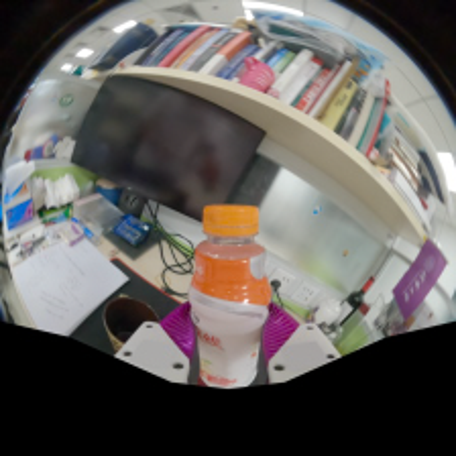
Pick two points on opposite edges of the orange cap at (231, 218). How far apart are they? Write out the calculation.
Real span ≈ 1.6 cm
Edge pixels: (231, 206), (231, 235)
Apparent span = 235 − 206 = 29 px
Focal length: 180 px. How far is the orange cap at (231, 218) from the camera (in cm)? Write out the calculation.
Depth = focal length × real span ÷ apparent span = 180 × 1.6 ÷ 29 = 9.9 cm
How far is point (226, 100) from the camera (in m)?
0.34
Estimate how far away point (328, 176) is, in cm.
48.3
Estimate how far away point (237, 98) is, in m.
0.30
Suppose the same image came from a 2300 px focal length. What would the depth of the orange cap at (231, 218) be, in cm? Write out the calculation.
Depth = focal length × real span ÷ apparent span = 2300 × 1.6 ÷ 29 = 126.9 cm
